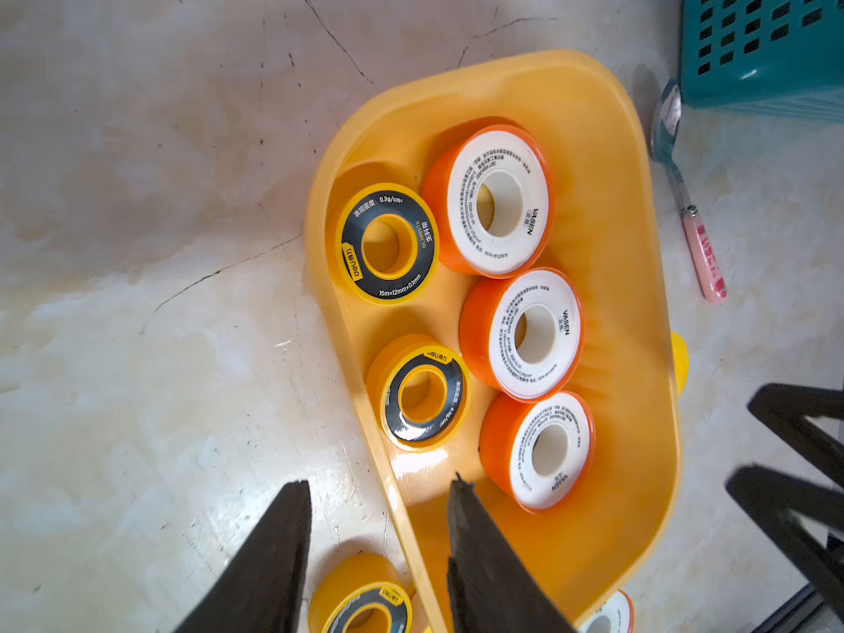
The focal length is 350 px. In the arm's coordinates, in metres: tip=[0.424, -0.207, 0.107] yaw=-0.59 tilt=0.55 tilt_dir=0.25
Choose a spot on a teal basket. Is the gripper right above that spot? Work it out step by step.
Teal basket: at (769, 56)
Going straight down, the gripper lands at: (303, 402)
Offset right in the picture ≈ 0.269 m
Offset up in the picture ≈ 0.180 m
Picture right, in the arm's axes = (cos(yaw), sin(yaw)) = (cos(-0.59), sin(-0.59)) = (0.831, -0.556)
Picture up, in the arm's axes = (-sin(yaw), cos(yaw)) = (0.556, 0.831)
Move = offset right · picture right + offset up · picture up = 0.269 · (0.831, -0.556) + 0.180 · (0.556, 0.831) = (0.324, 0.000) m
Goal = tip + move = (0.424, -0.207) + (0.324, 0.000) = (0.748, -0.207) m
Length of the move = √(0.324² + 0.000²) = 0.324 m
Lined up (within 0.02 m)? 0.324 ≥ 0.02, so no
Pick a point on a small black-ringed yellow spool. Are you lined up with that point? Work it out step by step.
Small black-ringed yellow spool: at (362, 598)
Going straight down, the gripper lands at: (303, 402)
Offset right in the picture ≈ 0.026 m
Offset up in the picture ≈ -0.097 m
Picture right, in the arm's axes = (cos(yaw), sin(yaw)) = (cos(-0.59), sin(-0.59)) = (0.831, -0.556)
Picture up, in the arm's axes = (-sin(yaw), cos(yaw)) = (0.556, 0.831)
Move = offset right · picture right + offset up · picture up = 0.026 · (0.831, -0.556) + (-0.097) · (0.556, 0.831) = (-0.032, -0.095) m
Goal = tip + move = (0.424, -0.207) + (-0.032, -0.095) = (0.392, -0.302) m
Length of the move = √((-0.032)² + (-0.095)²) = 0.100 m
Lined up (within 0.02 m)? 0.100 ≥ 0.02, so no
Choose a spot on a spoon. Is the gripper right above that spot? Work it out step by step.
Spoon: at (668, 111)
Going straight down, the gripper lands at: (303, 402)
Offset right in the picture ≈ 0.255 m
Offset up in the picture ≈ 0.166 m
Picture right, in the arm's axes = (cos(yaw), sin(yaw)) = (cos(-0.59), sin(-0.59)) = (0.831, -0.556)
Picture up, in the arm's axes = (-sin(yaw), cos(yaw)) = (0.556, 0.831)
Move = offset right · picture right + offset up · picture up = 0.255 · (0.831, -0.556) + 0.166 · (0.556, 0.831) = (0.304, -0.004) m
Goal = tip + move = (0.424, -0.207) + (0.304, -0.004) = (0.728, -0.211) m
Length of the move = √(0.304² + (-0.004)²) = 0.304 m
Lined up (within 0.02 m)? 0.304 ≥ 0.02, so no
